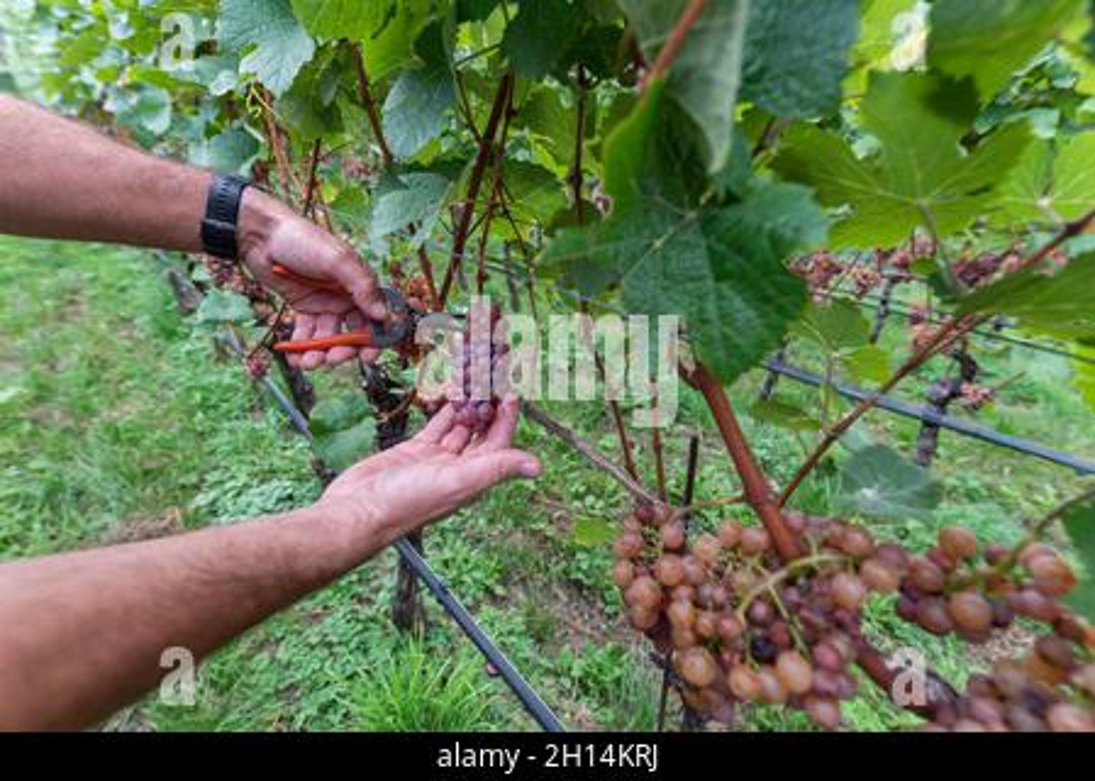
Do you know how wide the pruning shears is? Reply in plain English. Roughly 52 mm.
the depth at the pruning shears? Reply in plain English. It's 732 mm away.
